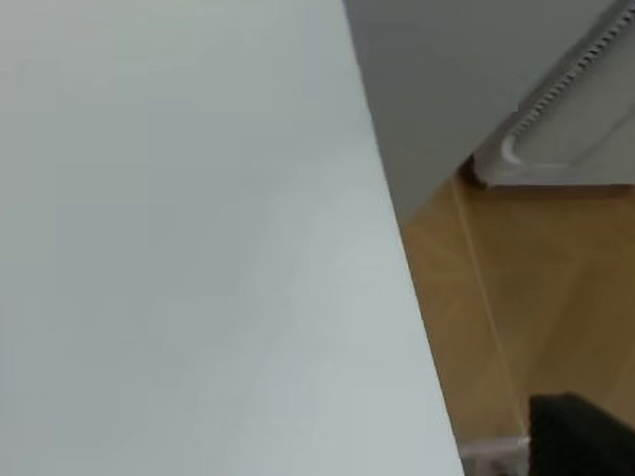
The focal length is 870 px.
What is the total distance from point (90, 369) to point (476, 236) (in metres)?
0.81

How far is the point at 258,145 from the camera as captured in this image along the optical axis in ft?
1.72

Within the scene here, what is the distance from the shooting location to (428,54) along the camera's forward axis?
70.9cm

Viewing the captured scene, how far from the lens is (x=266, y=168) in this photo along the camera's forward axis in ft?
1.70

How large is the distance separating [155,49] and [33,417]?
0.23 metres

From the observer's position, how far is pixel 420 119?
31.95 inches

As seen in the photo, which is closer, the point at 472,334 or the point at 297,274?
the point at 297,274

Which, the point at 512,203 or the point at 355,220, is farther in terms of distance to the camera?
the point at 512,203

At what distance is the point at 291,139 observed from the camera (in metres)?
0.53

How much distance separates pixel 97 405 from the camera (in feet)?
1.46

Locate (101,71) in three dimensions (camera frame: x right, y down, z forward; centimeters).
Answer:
(-12.6, -9.7, 52.0)

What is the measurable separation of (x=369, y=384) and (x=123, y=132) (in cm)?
20.2

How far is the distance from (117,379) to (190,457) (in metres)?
0.06

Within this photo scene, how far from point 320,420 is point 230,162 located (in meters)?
0.16

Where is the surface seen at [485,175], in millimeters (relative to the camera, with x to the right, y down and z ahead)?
(220, -81, 1142)

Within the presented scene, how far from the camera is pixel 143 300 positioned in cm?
47.1

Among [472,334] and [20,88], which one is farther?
[472,334]

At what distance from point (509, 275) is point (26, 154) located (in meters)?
0.80

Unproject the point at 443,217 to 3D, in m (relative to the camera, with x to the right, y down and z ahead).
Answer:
(0.171, -0.028, 1.182)

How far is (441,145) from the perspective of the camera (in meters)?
0.87

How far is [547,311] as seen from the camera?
1.17 meters
